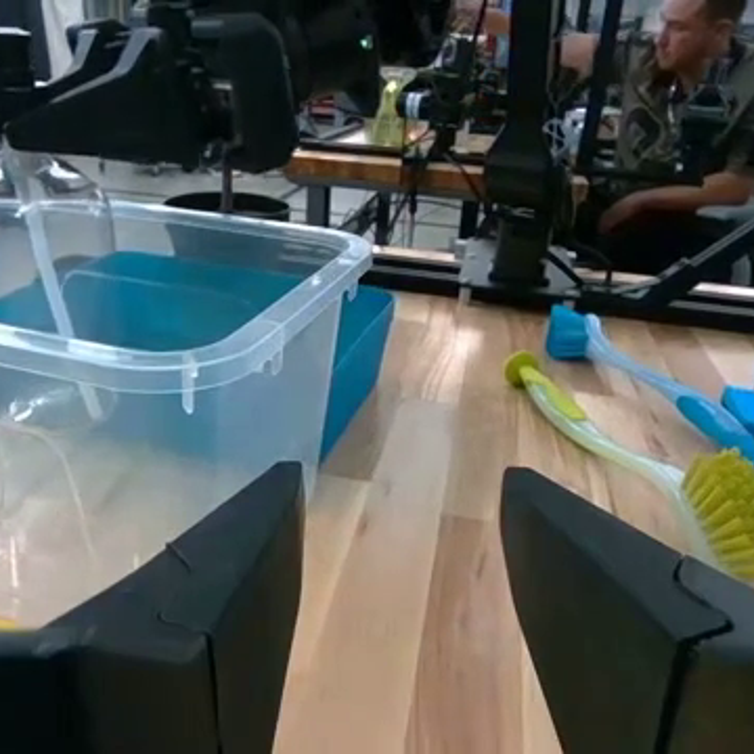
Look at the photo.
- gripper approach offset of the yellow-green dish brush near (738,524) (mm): 198
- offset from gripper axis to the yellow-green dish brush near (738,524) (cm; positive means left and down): (-18.1, 12.7)
